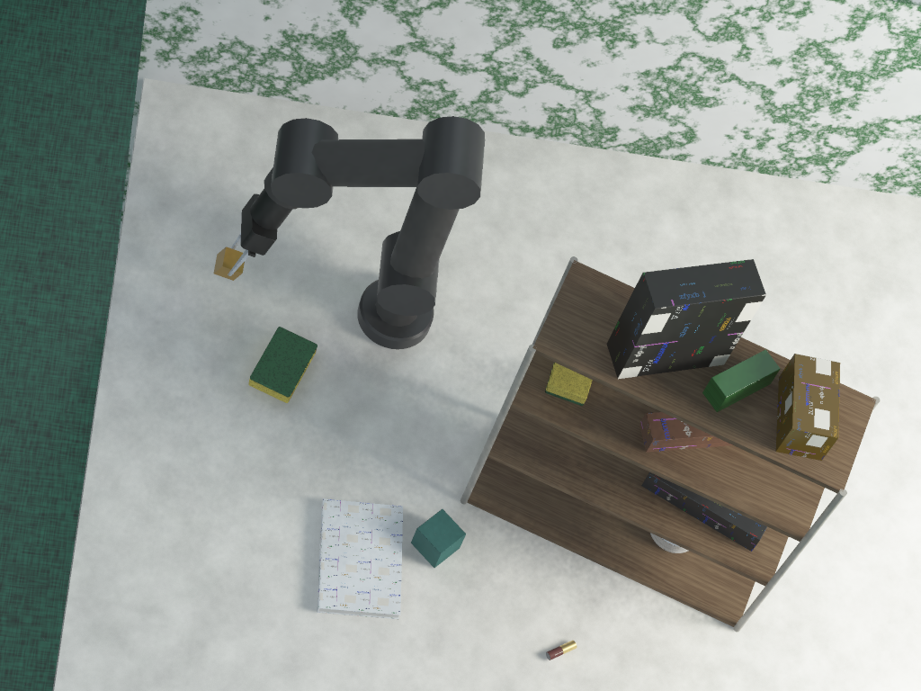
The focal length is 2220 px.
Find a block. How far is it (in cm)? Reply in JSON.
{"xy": [741, 381], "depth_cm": 317.3}
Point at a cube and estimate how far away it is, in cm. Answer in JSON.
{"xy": [438, 538], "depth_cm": 351.4}
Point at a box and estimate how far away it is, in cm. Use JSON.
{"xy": [808, 407], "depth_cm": 314.3}
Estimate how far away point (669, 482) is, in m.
3.457
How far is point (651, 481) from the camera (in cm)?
347.1
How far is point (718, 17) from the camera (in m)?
3.696
